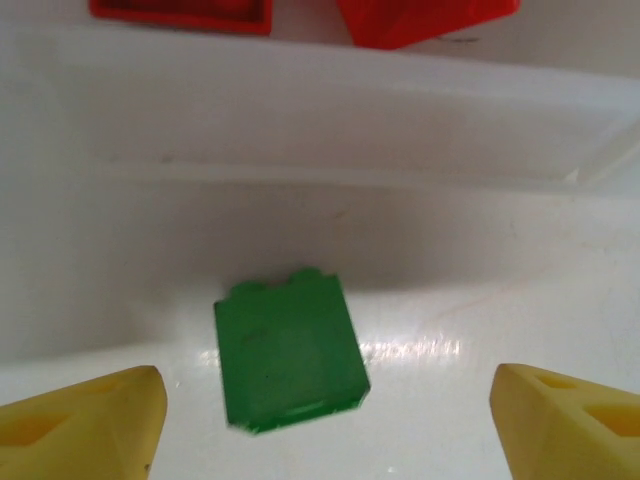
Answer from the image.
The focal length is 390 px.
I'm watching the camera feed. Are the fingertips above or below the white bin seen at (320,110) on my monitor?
below

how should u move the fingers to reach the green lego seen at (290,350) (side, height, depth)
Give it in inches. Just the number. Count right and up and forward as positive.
[-0.3, 0.4, 0.1]

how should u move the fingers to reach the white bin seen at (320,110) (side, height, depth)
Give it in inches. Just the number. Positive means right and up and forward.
[-0.1, 2.3, 1.3]

